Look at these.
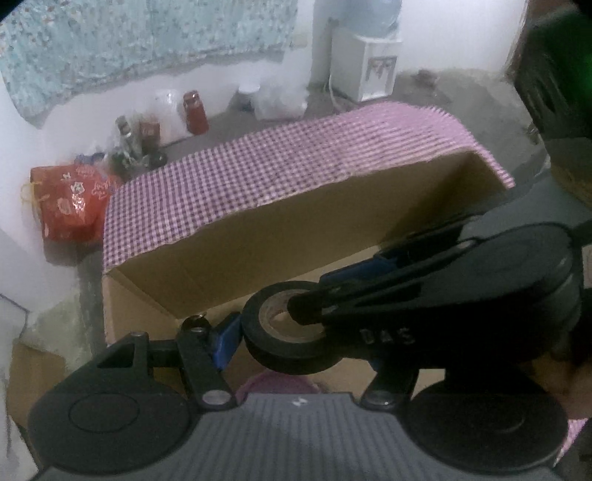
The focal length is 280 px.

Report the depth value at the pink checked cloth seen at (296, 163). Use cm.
34.9cm
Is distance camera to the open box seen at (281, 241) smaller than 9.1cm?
nope
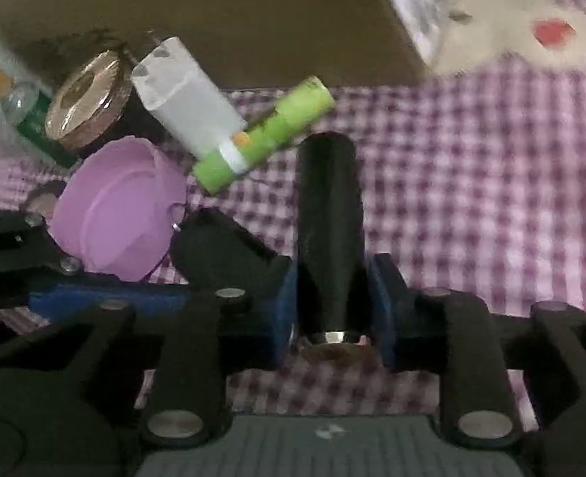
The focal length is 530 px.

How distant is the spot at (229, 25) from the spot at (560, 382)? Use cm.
22.0cm
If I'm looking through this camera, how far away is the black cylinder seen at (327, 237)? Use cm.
15.2cm
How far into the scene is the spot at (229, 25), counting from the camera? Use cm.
23.8cm
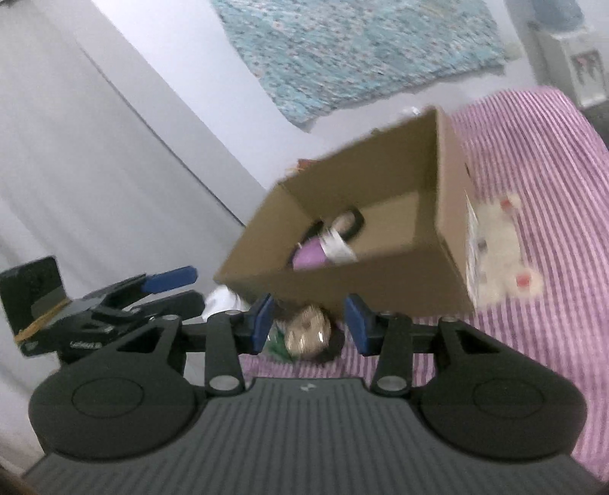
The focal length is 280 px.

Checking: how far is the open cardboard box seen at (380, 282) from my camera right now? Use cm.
25.4cm
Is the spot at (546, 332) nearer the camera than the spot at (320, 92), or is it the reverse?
the spot at (546, 332)
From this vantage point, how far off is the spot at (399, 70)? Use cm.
109.7cm
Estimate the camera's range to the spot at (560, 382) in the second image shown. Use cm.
7.3cm
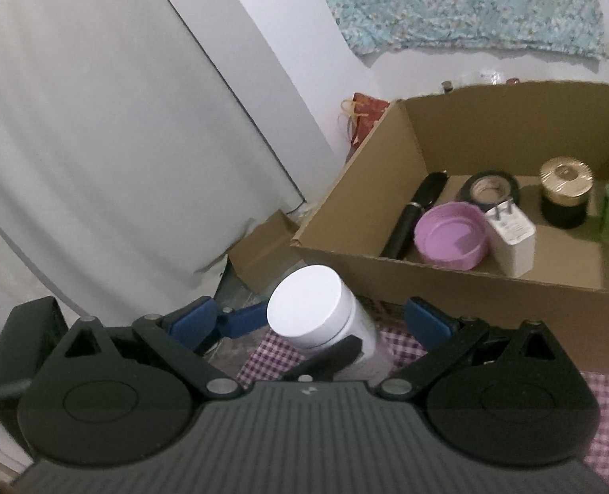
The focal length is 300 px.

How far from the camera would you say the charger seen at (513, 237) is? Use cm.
19.5cm
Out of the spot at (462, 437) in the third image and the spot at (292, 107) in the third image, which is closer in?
the spot at (462, 437) in the third image
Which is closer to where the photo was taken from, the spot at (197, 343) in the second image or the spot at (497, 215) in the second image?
the spot at (197, 343) in the second image
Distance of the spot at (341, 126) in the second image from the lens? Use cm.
24.3cm
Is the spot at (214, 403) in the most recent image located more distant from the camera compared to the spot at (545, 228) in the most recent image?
nope
